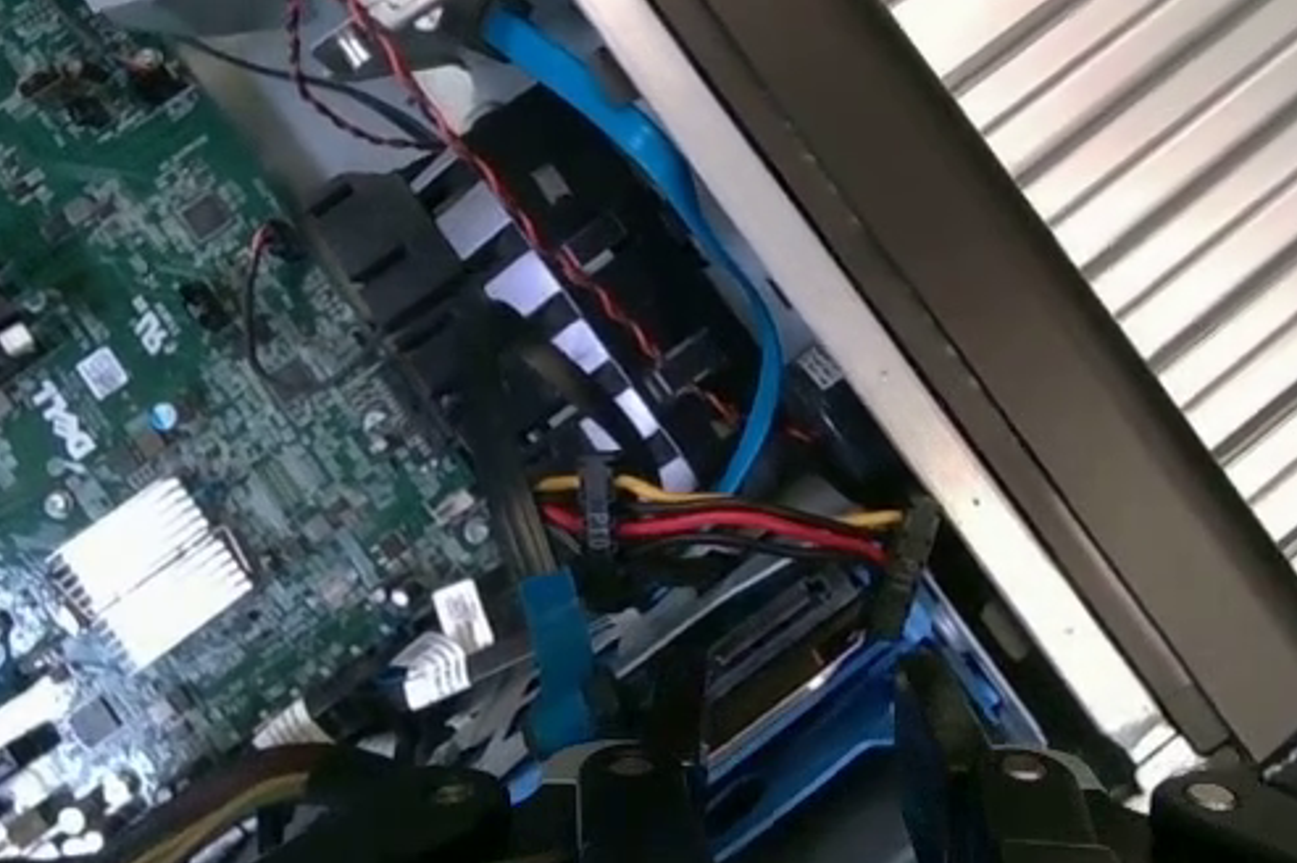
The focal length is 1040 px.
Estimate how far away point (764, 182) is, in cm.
18.5
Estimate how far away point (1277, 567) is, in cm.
19.0
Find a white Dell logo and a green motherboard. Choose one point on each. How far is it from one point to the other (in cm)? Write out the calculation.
White Dell logo: at (56, 411), depth ~ 32.2 cm
Green motherboard: at (109, 201), depth ~ 32.8 cm
Gap in the image plane ~ 6.8 cm
Depth gap = 32.8 - 32.2 = 0.6 cm
Straight-line distance = sqrt(gap in the image plane**2 + depth gap**2) = sqrt(6.8**2 + 0.6**2) = 6.8 cm
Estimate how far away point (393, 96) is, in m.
0.31
